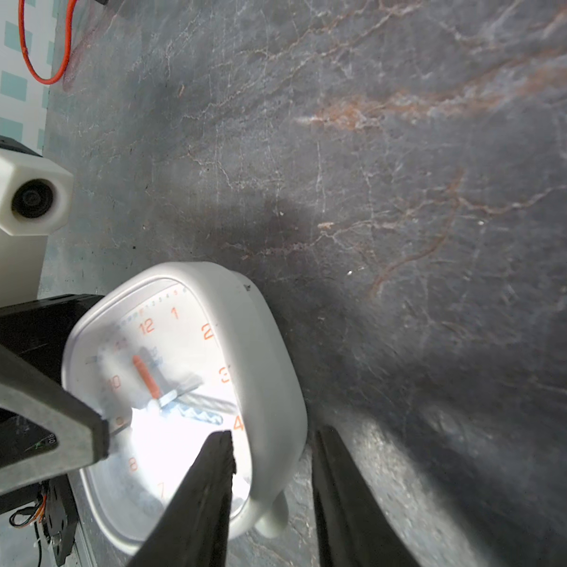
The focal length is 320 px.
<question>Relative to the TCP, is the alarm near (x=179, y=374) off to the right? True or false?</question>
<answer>False</answer>
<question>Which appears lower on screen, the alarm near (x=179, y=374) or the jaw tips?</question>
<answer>The jaw tips are lower in the image.</answer>
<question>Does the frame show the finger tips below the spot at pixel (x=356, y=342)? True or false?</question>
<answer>True.</answer>
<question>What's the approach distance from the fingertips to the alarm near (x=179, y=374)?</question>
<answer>Estimated 36 mm.</answer>
